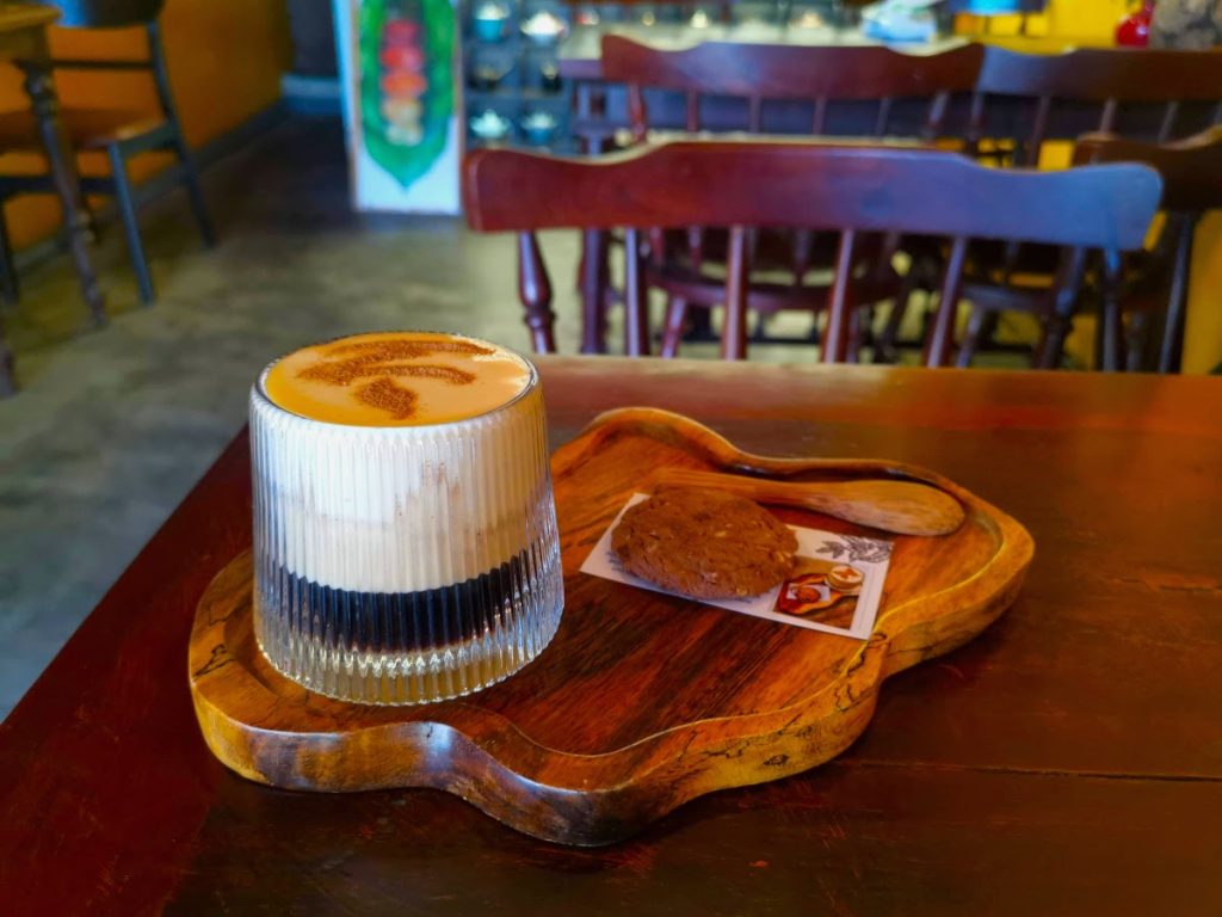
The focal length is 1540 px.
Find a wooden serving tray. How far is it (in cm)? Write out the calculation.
Position in the image: (617, 665)
Edges: (214, 751), (1020, 579)
Apparent size = √((1020 - 214)² + (751 - 579)²) = 824 px
Physical size ≈ 25.0 cm
Distance = focal length × physical size / apparent size = 1540 × 25.0 / 824 = 46.7 cm
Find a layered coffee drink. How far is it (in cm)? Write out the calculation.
Position in the image: (401, 516)
Edges: (394, 333), (412, 700)
Apparent size = √((412 - 394)² + (700 - 333)²) = 367 px
Physical size ≈ 10.9 cm
Distance = focal length × physical size / apparent size = 1540 × 10.9 / 367 = 45.7 cm
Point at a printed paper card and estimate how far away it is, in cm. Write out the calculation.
Position in the image: (804, 595)
Edges: (584, 562), (880, 590)
Apparent size = √((880 - 584)² + (590 - 562)²) = 297 px
Physical size ≈ 10.1 cm
Distance = focal length × physical size / apparent size = 1540 × 10.1 / 297 = 52.4 cm
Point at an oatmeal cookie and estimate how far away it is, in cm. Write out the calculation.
Position in the image: (704, 545)
Edges: (613, 531), (792, 554)
Apparent size = √((792 - 613)² + (554 - 531)²) = 180 px
Physical size ≈ 6.1 cm
Distance = focal length × physical size / apparent size = 1540 × 6.1 / 180 = 52.2 cm
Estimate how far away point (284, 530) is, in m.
0.46
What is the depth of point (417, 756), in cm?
44.9
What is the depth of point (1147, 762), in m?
0.46
